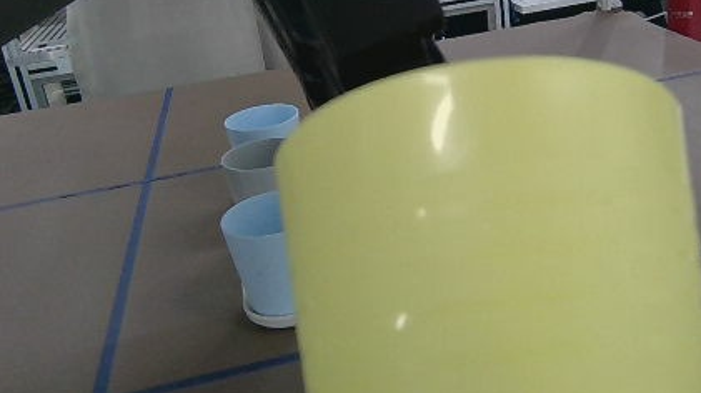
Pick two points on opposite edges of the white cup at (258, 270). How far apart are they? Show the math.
Actual size ≈ 9.9 cm
Edge pixels: (247, 199), (267, 327)
Size in pixels = √((267 - 247)² + (327 - 199)²) = 130 px
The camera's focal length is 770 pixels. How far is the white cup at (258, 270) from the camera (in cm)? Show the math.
Depth = focal length × actual size / size in pixels = 770 × 9.9 / 130 = 58.6 cm
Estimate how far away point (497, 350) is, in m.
0.141
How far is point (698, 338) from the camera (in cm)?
15.8
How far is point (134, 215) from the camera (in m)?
0.816
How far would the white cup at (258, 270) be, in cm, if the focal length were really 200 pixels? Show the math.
Depth = focal length × actual size / size in pixels = 200 × 9.9 / 130 = 15.2 cm
